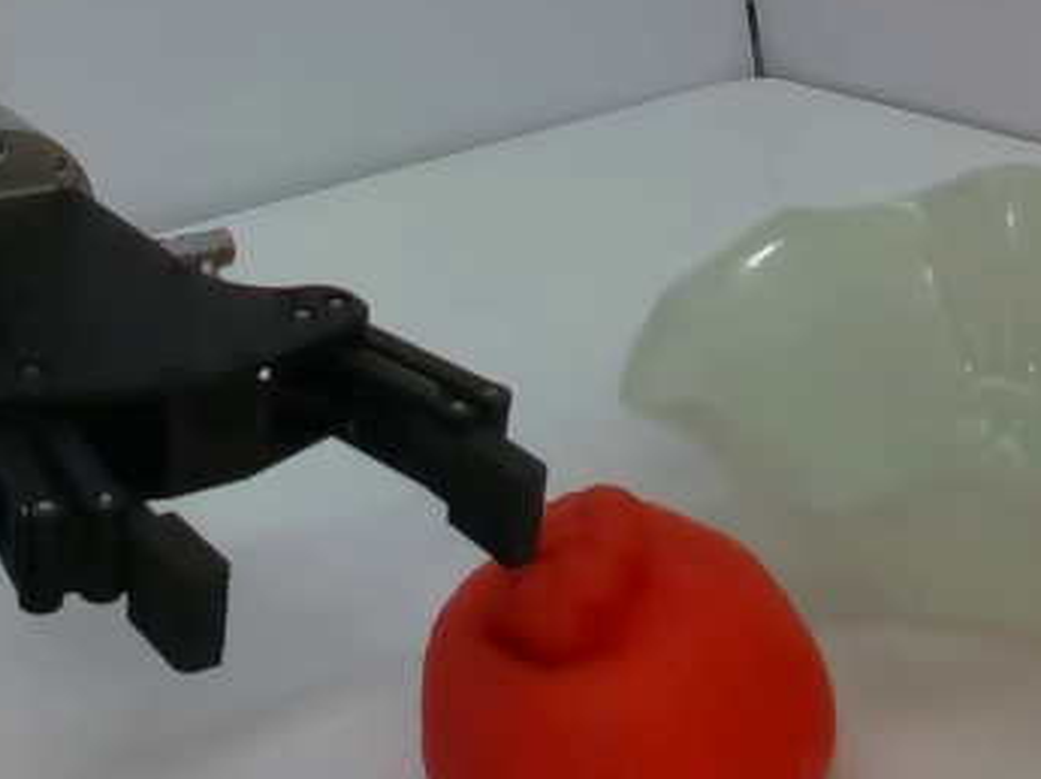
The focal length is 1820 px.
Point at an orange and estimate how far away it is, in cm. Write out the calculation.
Pixel: (635, 705)
Endpoints: (423, 670), (828, 670)
Size in pixels = 828 - 423 = 405 px
Real size: about 8.2 cm
Distance from the camera = focal length * real size / size in pixels = 1820 * 8.2 / 405 = 36.8 cm
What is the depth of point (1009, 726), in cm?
39.4
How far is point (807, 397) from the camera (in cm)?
52.7
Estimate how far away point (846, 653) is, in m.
0.43
